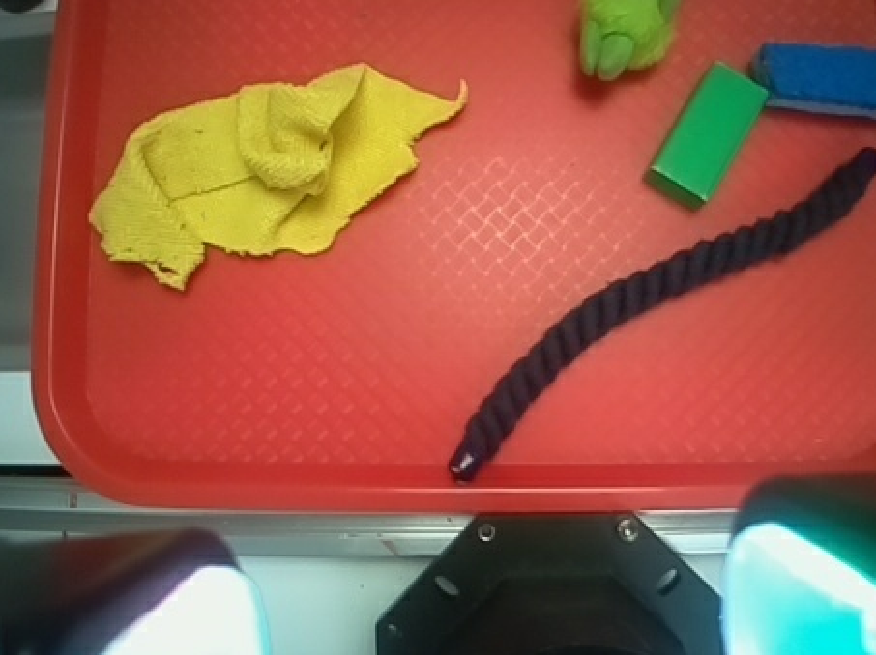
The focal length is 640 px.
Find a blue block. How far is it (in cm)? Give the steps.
Position in the image: (838, 78)
Edges: (830, 115), (837, 46)
Size in the image = sqrt((837 - 830)^2 + (115 - 46)^2) = 69 px
Actual size ≈ 3.0 cm
Distance from the camera = focal length * actual size / size in the image = 640 * 3.0 / 69 = 27.8 cm
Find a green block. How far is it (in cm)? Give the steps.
Position in the image: (708, 136)
Edges: (671, 196), (745, 76)
Size in the image = sqrt((745 - 671)^2 + (196 - 76)^2) = 141 px
Actual size ≈ 6.4 cm
Distance from the camera = focal length * actual size / size in the image = 640 * 6.4 / 141 = 29.0 cm
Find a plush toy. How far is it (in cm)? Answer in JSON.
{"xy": [629, 4], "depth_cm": 26.3}
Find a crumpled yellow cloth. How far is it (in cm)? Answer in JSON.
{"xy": [254, 165], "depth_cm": 25.5}
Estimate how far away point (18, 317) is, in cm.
27.9
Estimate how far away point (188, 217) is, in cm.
27.9
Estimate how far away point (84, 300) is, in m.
0.276
